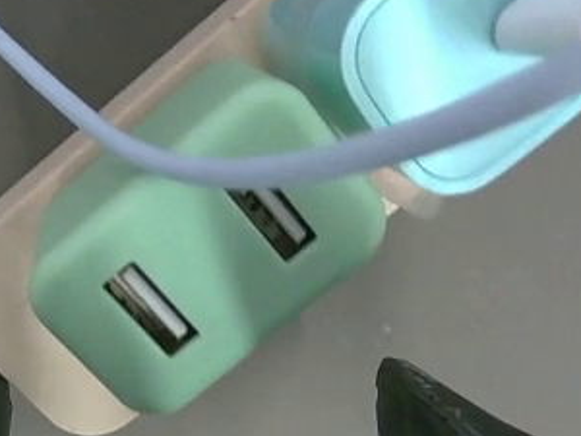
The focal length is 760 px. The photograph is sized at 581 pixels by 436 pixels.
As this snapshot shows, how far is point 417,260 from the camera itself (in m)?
0.176

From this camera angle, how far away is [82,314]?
0.326 ft

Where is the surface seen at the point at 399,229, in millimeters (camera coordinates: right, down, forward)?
(24, 3, 173)

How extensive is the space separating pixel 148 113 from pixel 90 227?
0.136ft

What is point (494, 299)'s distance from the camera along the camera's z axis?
0.183 metres

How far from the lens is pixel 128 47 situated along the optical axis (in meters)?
0.150

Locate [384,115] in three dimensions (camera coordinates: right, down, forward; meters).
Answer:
(0.010, -0.011, 0.089)

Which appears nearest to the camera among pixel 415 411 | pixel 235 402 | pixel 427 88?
pixel 427 88

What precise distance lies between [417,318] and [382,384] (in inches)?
1.43

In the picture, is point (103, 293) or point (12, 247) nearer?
point (103, 293)

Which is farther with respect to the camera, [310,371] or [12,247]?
[310,371]

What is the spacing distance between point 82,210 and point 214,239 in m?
0.021

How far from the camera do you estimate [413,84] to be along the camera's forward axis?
88 millimetres

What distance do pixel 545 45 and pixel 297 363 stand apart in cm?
10.9

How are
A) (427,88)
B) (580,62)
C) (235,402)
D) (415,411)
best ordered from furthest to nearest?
(235,402) → (415,411) → (427,88) → (580,62)

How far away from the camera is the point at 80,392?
0.135 meters

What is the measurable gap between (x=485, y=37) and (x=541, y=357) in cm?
12.1

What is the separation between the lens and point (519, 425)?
7.63 inches

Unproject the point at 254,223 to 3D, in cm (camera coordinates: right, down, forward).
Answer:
(-0.5, 0.1, 9.9)

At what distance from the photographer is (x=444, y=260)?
177 millimetres

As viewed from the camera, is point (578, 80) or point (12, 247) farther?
point (12, 247)

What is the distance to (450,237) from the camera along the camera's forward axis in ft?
0.579
